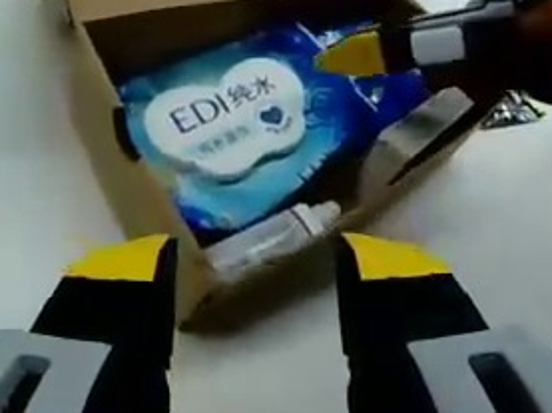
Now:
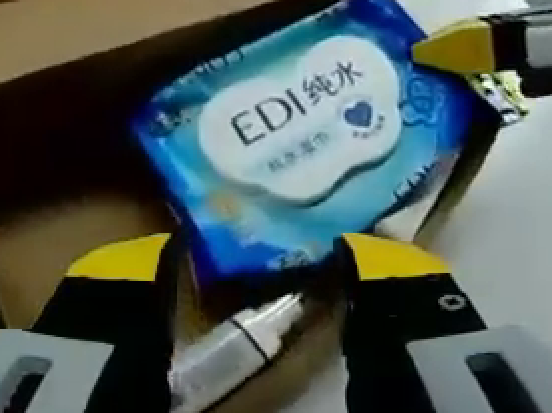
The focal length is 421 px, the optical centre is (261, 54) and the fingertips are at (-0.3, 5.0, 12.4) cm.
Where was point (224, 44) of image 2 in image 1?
[287, 21]
